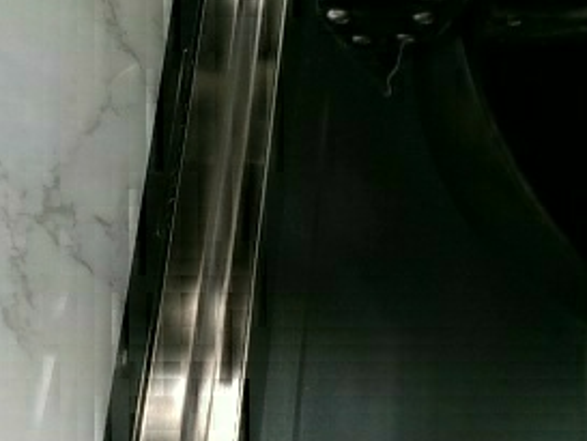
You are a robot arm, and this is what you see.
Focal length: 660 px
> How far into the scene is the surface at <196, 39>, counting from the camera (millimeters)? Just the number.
227
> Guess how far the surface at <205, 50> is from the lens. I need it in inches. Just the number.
8.9
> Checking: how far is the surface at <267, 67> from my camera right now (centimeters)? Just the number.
23.3
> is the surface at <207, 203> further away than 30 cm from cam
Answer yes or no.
No.
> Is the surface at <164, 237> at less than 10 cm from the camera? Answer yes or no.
No.
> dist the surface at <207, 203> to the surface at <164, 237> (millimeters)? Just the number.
18
